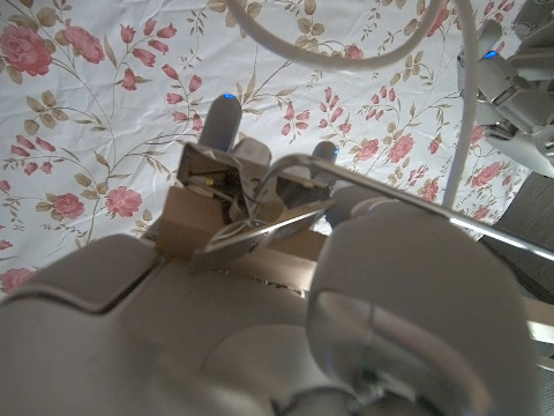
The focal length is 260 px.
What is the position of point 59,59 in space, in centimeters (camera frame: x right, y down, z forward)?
(-26.7, -16.8, 28.7)

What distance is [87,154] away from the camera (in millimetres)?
354

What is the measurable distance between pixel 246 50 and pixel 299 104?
126 millimetres

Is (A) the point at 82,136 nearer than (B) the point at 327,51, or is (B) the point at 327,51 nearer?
(A) the point at 82,136

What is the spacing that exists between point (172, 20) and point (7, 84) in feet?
0.701

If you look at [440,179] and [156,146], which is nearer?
[156,146]

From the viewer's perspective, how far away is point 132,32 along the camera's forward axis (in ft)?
1.005

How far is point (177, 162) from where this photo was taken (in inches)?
16.48

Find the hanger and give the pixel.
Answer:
[506,236]

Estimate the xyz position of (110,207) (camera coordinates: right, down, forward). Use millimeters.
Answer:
(-289, -1, 411)

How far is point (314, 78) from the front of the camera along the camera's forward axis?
0.446m

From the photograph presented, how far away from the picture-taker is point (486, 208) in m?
0.960

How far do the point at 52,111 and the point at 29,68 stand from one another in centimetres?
4.8

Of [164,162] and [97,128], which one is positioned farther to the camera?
[164,162]

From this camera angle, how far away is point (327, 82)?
0.460 metres

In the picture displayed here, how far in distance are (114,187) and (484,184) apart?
3.333 feet

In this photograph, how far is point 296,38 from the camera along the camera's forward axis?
39.8 cm

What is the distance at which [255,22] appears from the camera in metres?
0.363
